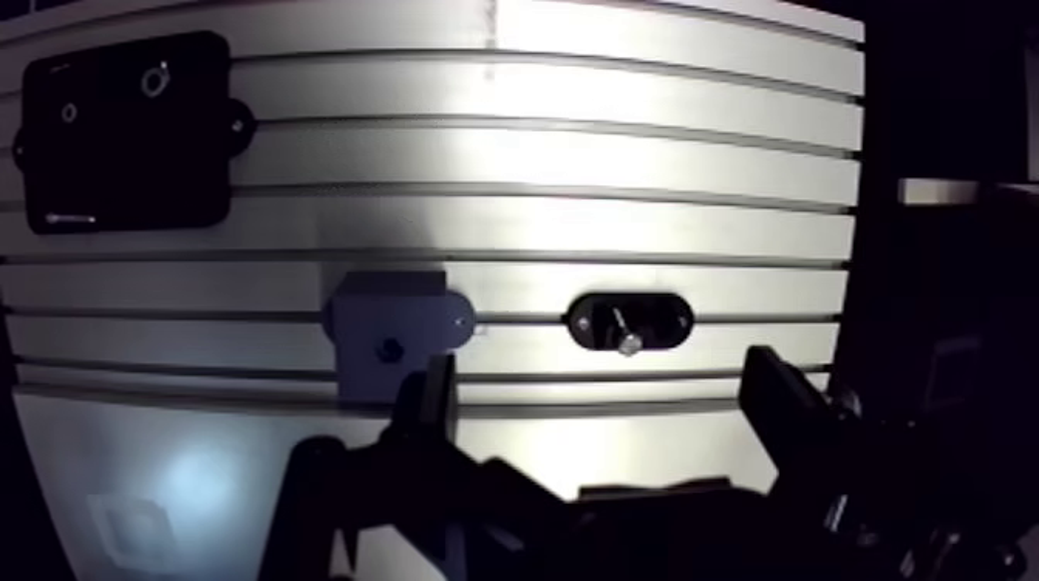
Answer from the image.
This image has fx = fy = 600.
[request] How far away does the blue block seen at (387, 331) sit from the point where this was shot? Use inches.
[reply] Roughly 15.2 in.
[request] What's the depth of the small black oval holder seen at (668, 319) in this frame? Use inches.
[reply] Roughly 17.4 in.
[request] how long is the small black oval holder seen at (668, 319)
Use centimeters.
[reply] Roughly 10.3 cm.
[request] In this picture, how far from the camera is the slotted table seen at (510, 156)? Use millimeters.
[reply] Roughly 429 mm.
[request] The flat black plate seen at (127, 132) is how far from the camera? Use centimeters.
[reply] Roughly 39.1 cm.
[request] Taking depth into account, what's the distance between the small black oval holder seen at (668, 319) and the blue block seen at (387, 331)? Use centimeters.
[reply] Roughly 21.1 cm.
